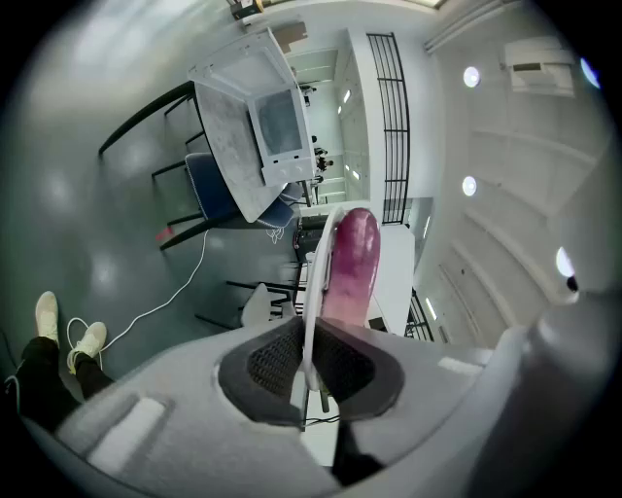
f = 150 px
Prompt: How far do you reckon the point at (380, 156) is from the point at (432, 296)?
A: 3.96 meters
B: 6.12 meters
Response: B

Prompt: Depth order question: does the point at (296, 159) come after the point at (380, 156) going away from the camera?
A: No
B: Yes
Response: A

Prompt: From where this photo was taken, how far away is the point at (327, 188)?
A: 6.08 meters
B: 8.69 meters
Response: A

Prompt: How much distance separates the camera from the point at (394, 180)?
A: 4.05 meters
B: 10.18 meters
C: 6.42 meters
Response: A

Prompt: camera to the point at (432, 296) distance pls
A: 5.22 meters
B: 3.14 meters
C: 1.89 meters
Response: A

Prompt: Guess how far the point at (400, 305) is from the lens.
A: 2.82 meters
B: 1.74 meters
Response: A

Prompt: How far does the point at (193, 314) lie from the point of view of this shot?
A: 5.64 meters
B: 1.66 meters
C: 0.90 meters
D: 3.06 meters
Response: C

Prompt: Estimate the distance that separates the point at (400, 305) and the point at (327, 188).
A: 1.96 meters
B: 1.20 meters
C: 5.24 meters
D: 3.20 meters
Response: C

